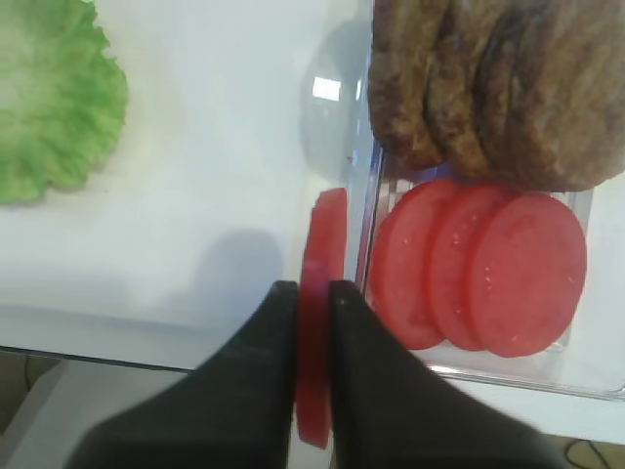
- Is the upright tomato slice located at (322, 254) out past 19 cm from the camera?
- no
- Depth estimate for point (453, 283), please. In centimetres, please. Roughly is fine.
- 22 cm.
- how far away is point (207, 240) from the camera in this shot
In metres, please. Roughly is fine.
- 0.26 m, roughly.
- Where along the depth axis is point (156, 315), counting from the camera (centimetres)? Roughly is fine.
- Roughly 26 cm from the viewpoint.
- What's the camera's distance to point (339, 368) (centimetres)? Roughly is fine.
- Around 9 cm.
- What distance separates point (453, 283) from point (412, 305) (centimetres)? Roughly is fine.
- roughly 2 cm
